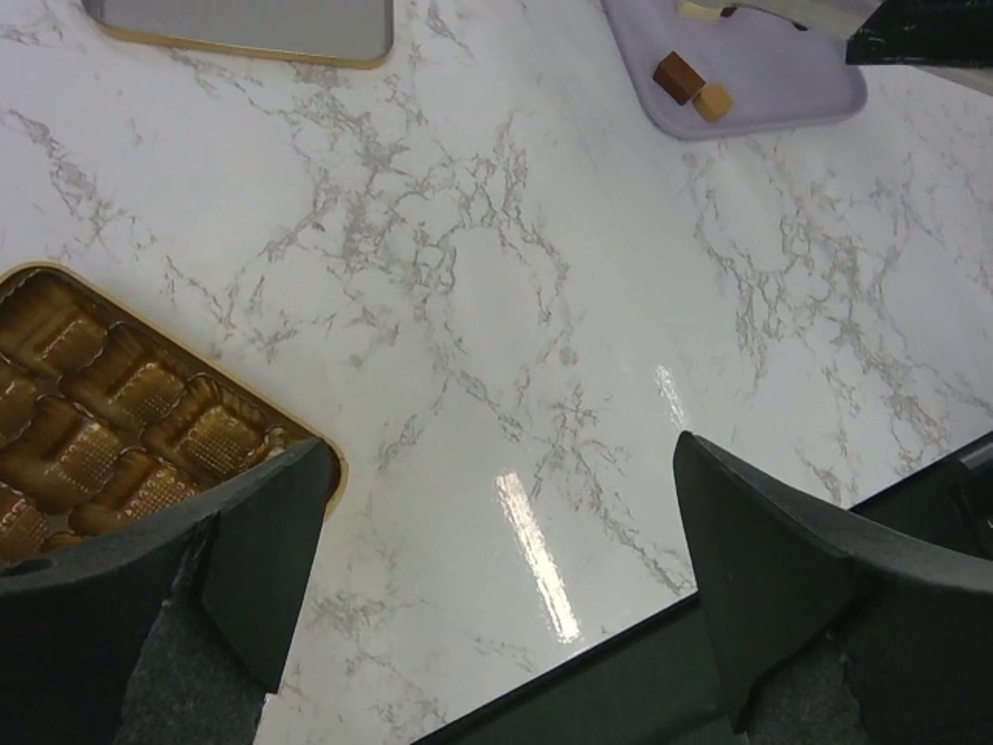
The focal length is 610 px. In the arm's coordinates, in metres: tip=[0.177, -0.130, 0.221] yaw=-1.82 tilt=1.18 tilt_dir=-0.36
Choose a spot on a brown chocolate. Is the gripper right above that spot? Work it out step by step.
Brown chocolate: at (680, 81)
Spot straight below the gripper: (410, 509)
Error right in the image ≈ 0.187 m
Error up in the image ≈ 0.318 m
Image right, in the arm's axes = (cos(yaw), sin(yaw)) = (cos(-1.82), sin(-1.82)) = (-0.247, -0.969)
Image up, in the arm's axes = (-sin(yaw), cos(yaw)) = (0.969, -0.247)
Move = error right · image right + error up · image up = 0.187 · (-0.247, -0.969) + 0.318 · (0.969, -0.247) = (0.262, -0.260) m
Target = tip + move = (0.177, -0.130) + (0.262, -0.260) = (0.439, -0.390) m
Length of the move = √(0.262² + (-0.260)²) = 0.369 m
Lined up (within 0.02 m)? 0.369 ≥ 0.02, so no
